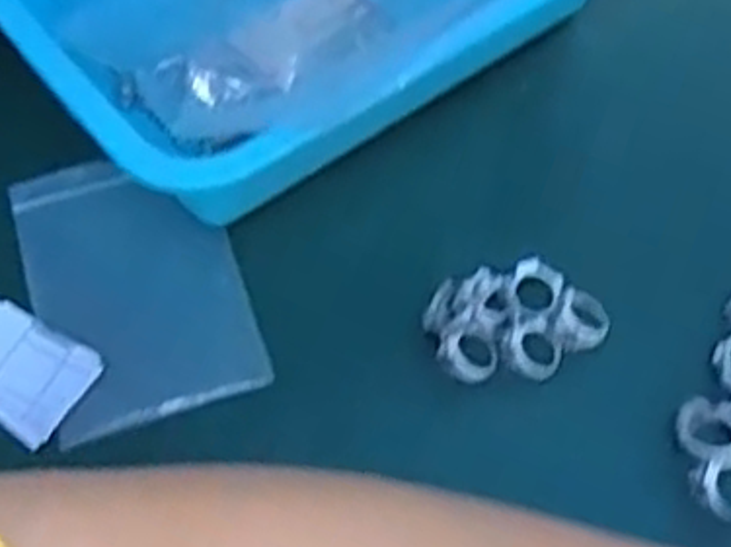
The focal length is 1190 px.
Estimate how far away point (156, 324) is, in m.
0.472
